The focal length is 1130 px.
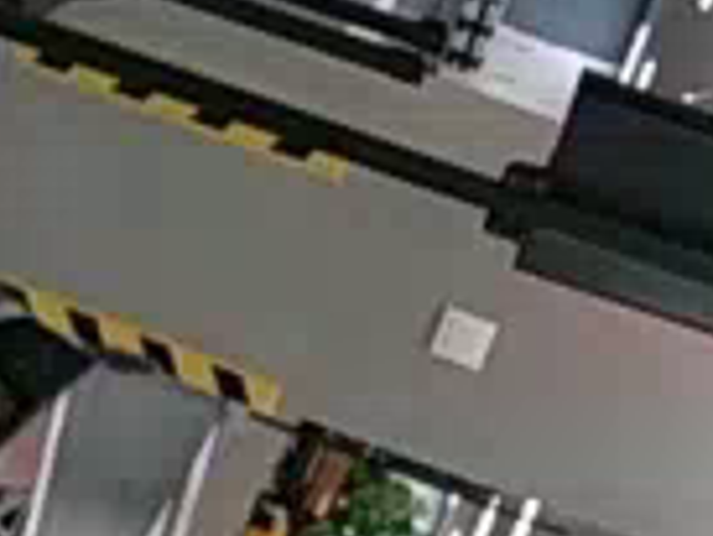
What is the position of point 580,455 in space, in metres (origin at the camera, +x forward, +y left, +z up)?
(2.561, -0.511, -0.422)

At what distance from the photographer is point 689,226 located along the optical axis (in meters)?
1.625

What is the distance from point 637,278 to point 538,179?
0.676 ft

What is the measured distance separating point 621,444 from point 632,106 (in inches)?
43.42

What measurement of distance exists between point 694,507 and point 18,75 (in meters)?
1.793

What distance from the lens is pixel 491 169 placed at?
2548 millimetres

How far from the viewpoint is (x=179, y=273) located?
2.600 meters

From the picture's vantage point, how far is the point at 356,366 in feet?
8.505

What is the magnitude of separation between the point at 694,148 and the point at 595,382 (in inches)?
37.57

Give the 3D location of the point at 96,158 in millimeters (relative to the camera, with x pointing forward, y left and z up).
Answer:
(2537, 572, 247)

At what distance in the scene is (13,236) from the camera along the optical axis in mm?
2656

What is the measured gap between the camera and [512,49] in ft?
36.593

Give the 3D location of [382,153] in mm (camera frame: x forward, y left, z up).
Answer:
(1644, -41, 169)

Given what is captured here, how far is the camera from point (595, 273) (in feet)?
5.514

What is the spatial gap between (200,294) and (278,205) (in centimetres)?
29.3

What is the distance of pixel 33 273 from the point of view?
268.1 centimetres

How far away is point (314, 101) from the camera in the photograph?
8.413 feet

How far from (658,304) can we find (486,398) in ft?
2.931
